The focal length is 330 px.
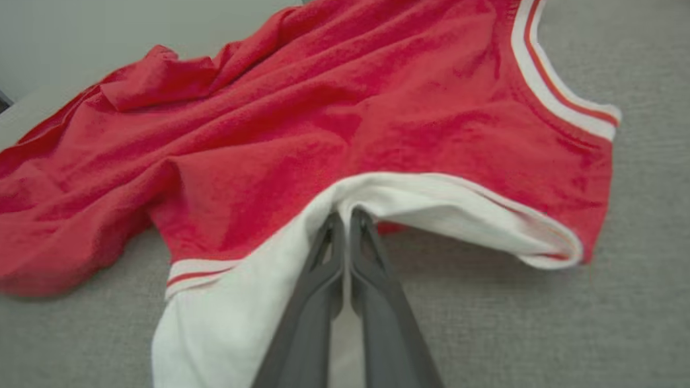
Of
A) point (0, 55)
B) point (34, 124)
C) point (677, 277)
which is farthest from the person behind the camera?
point (0, 55)

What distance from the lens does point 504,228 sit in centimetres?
10.7

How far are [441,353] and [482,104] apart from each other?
123 millimetres

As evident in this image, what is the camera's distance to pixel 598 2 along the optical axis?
22.4 centimetres

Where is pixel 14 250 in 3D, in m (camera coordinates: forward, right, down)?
(0.164, -0.179, 0.031)

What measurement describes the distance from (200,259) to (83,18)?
0.90 m

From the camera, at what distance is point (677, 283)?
10.9 cm

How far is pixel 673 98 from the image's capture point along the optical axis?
0.15m

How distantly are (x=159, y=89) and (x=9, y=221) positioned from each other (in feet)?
0.42

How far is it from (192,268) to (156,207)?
4.3 cm

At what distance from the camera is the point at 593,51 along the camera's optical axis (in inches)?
7.45

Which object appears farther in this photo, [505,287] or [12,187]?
[12,187]

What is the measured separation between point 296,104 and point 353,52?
0.06 metres

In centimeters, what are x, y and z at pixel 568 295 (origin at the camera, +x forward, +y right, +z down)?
(11.6, 7.9, 3.6)

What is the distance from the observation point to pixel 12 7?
70.2 cm

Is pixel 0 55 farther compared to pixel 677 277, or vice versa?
pixel 0 55

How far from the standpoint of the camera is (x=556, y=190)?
0.13m

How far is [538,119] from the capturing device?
0.16 metres

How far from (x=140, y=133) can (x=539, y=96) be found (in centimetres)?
25.0

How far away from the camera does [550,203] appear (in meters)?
0.13

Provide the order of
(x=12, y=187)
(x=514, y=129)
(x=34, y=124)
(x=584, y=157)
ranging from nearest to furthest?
(x=584, y=157)
(x=514, y=129)
(x=12, y=187)
(x=34, y=124)

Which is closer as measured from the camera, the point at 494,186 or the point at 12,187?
the point at 494,186

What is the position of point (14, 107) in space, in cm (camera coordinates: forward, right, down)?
(42.0, -46.1, -12.1)
